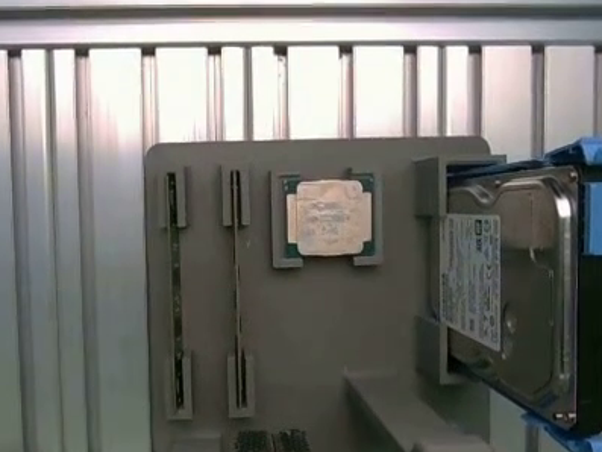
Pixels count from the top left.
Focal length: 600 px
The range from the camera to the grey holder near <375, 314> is 36.8 centimeters.
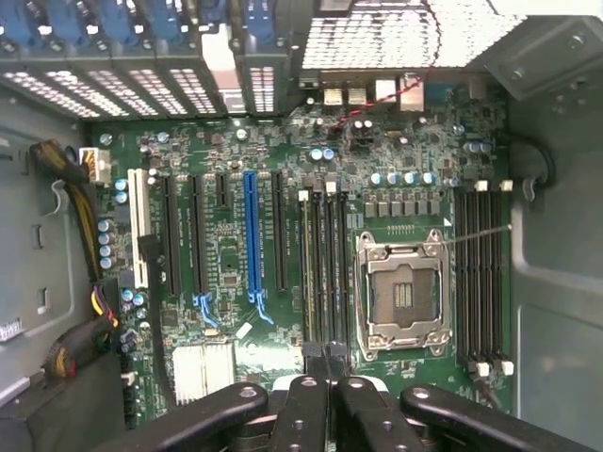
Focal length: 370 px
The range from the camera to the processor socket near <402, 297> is 29.4 centimeters.
